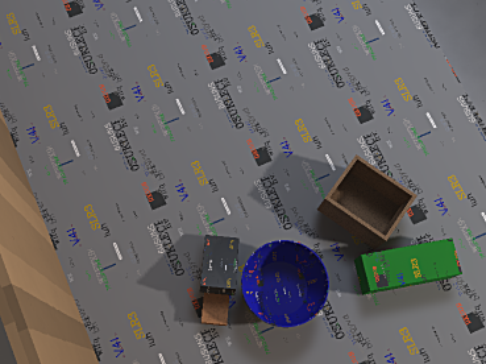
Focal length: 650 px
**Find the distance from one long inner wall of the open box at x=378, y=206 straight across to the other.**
8.0 cm

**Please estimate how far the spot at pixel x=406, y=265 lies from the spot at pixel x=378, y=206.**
11.8 cm

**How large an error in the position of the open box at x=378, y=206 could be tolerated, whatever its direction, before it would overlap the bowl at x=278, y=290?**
8.0 cm

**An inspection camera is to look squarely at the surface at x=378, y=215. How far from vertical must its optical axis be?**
0 degrees

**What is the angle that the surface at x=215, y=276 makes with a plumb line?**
68 degrees

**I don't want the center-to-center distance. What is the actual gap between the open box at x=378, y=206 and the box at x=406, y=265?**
1.1 cm

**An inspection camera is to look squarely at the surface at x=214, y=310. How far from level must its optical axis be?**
90 degrees

